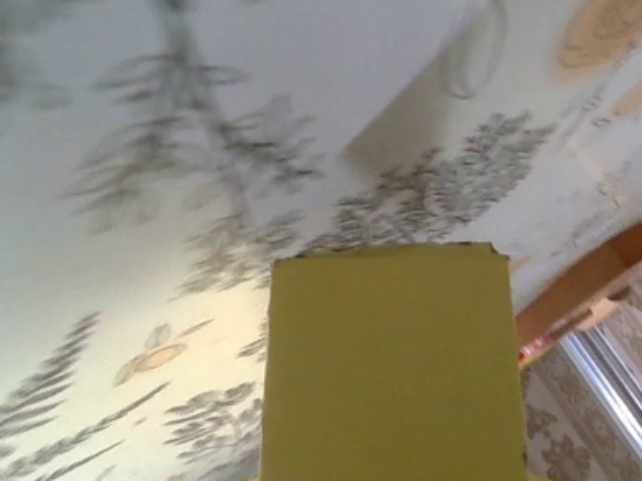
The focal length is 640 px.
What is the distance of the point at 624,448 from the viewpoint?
31.57 inches

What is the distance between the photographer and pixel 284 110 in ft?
0.212

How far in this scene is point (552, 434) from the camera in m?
0.807

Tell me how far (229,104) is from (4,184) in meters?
0.019

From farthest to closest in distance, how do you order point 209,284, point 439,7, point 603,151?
point 603,151, point 209,284, point 439,7

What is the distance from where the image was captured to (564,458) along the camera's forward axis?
2.602ft

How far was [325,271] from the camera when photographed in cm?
8.1

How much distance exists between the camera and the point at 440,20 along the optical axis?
6.5cm

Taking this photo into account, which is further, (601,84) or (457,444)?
(601,84)

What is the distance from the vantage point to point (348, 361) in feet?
0.249

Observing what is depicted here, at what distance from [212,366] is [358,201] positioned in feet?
0.169

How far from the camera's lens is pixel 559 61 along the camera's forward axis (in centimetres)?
8.9

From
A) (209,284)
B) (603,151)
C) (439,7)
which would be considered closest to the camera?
(439,7)

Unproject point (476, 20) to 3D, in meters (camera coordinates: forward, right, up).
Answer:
(0.069, 0.017, 0.024)

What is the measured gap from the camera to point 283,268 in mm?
82

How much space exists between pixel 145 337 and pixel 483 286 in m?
0.050

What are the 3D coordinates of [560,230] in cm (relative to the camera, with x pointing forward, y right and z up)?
(20.7, 8.0, 0.3)

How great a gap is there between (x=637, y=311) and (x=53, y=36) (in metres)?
0.812

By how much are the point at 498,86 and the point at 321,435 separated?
0.051 m

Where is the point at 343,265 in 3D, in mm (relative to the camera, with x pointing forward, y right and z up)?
(81, 3, -3)

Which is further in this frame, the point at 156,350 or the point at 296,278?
the point at 156,350
